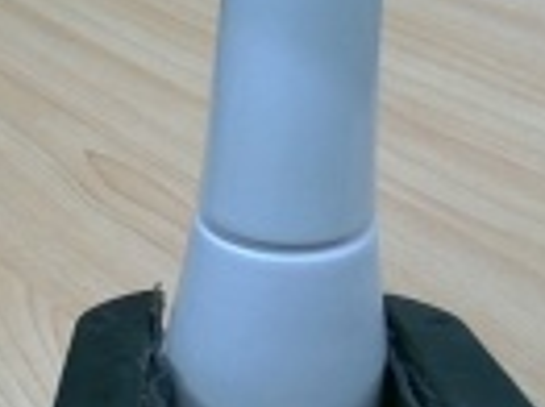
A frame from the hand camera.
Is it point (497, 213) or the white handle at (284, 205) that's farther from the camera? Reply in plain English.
Of point (497, 213) and the white handle at (284, 205), the more distant from the viewpoint is point (497, 213).

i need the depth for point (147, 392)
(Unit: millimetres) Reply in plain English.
Seen from the camera, point (147, 392) lies at a depth of 83mm.

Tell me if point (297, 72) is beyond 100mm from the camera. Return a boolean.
false

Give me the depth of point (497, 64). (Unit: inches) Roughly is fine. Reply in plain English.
Looking through the camera, point (497, 64) is about 14in away.

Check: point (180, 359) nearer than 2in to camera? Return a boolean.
false

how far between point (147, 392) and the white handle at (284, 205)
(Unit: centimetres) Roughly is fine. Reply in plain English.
The Euclidean distance from point (147, 392) to the white handle at (284, 205) measures 2cm.

